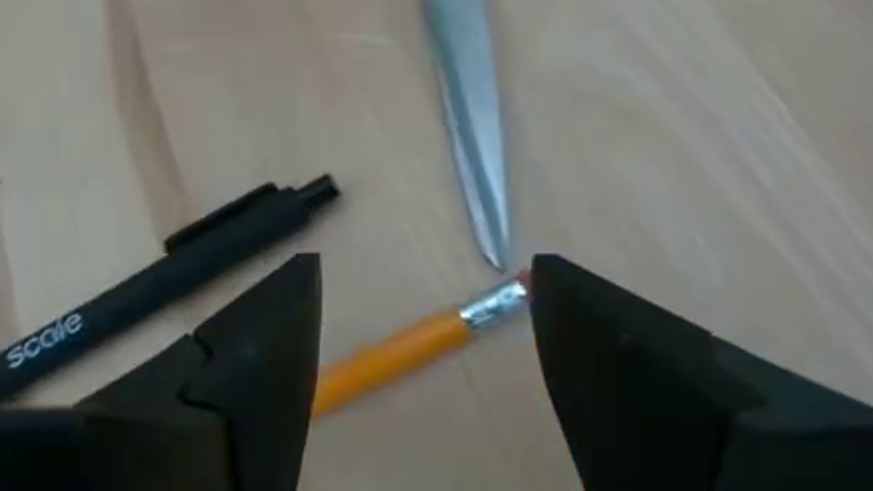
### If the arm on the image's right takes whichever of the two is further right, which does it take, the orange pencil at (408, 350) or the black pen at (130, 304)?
the orange pencil

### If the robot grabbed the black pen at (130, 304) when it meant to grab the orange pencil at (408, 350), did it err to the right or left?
left

